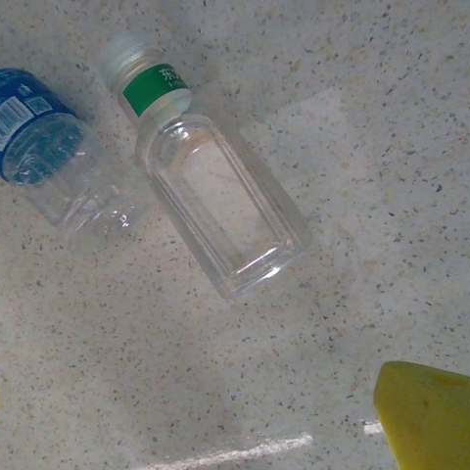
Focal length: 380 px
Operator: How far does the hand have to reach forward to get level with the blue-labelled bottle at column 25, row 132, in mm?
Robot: 159mm
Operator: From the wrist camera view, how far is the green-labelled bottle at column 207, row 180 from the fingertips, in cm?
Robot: 12.6cm
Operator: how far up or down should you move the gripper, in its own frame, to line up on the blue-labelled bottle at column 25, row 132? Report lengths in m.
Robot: 0.029m up
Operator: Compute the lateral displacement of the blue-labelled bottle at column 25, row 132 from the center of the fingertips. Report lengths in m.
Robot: 0.091m to the left
